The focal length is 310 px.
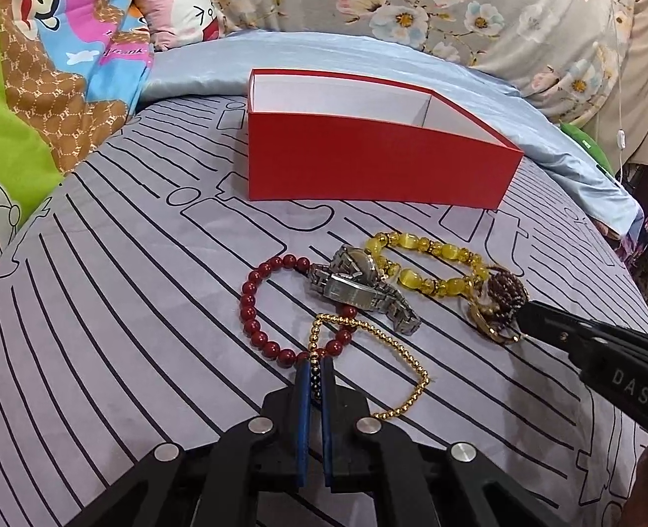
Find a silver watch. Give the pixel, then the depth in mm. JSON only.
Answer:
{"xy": [358, 291], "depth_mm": 149}

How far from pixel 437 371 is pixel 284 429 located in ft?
0.312

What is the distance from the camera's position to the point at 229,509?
4.1cm

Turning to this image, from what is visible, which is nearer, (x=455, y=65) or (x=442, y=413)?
(x=442, y=413)

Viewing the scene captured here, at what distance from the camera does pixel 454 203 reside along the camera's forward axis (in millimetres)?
244

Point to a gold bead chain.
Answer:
(393, 355)

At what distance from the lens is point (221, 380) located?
0.120 metres

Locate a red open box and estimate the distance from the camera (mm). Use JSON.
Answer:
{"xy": [378, 161], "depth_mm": 203}

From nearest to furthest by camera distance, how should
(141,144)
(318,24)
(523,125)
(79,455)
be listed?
(79,455) → (141,144) → (523,125) → (318,24)

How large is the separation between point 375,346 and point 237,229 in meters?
0.110

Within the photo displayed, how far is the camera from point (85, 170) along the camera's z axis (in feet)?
0.724

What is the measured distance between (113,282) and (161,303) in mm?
37

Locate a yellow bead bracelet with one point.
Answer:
[433,266]

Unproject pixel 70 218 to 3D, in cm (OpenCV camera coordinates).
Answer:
(-19.4, -3.9, 17.3)

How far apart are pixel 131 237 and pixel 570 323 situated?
26.1cm

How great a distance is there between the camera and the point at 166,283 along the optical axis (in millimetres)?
150

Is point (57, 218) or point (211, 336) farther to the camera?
point (57, 218)

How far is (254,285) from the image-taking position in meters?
0.155

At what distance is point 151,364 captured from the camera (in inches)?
4.66

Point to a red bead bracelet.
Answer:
(251, 314)

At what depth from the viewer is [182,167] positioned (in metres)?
0.233

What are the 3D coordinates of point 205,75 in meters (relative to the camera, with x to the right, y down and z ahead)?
(-0.170, -0.281, 0.364)
